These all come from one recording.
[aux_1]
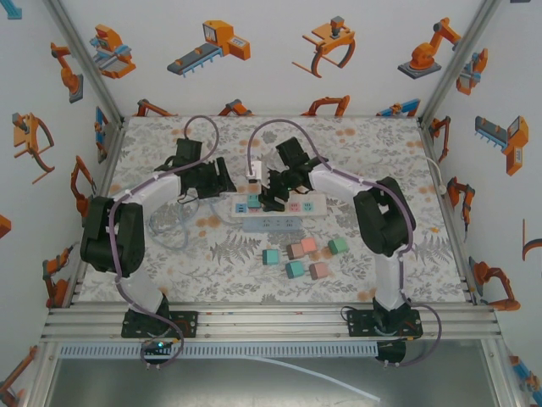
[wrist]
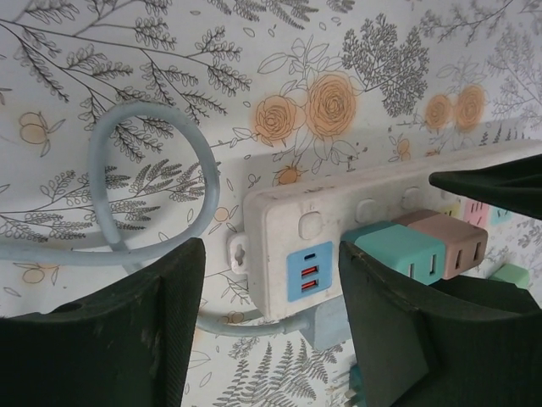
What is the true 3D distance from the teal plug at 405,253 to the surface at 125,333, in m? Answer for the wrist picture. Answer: 0.148 m
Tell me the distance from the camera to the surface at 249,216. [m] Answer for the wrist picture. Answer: 0.188 m
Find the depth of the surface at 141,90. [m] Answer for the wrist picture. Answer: 0.160 m
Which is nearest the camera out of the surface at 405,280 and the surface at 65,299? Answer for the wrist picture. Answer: The surface at 405,280
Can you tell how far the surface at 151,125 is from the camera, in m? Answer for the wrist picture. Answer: 0.166 m
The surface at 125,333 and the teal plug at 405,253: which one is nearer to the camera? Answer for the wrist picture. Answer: The surface at 125,333
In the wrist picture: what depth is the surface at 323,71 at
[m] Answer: 0.203 m
